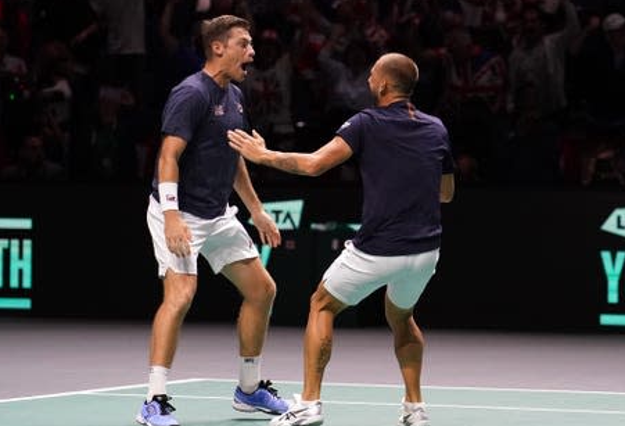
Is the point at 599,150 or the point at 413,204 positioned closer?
the point at 413,204

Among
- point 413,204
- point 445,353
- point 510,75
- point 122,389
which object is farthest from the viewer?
point 510,75

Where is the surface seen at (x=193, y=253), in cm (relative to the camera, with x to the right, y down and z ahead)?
(-64, 21, 972)

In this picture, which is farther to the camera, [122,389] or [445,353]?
[445,353]

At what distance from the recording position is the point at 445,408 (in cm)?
1078

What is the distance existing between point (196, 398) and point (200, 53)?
26.8ft

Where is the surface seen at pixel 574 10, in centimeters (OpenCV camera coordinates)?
(260, -201, 1806)

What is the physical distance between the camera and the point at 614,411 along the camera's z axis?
10670mm

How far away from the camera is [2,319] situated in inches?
683

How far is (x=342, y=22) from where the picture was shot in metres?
18.3

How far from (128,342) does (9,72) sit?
15.0 feet

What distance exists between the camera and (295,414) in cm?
954

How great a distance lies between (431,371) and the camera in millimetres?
13369

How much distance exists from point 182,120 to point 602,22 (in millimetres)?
8847

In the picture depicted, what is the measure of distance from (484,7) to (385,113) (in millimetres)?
9248

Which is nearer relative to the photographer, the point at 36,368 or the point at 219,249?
the point at 219,249

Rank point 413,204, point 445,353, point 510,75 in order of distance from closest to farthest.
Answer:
point 413,204 → point 445,353 → point 510,75

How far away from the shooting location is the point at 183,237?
9.48 meters

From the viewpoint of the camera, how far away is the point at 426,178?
950cm

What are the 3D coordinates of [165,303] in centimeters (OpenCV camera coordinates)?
(-78, 48, 969)

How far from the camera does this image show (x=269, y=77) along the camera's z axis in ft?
59.4

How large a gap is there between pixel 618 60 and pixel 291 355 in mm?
4953

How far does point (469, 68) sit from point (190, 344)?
14.6ft
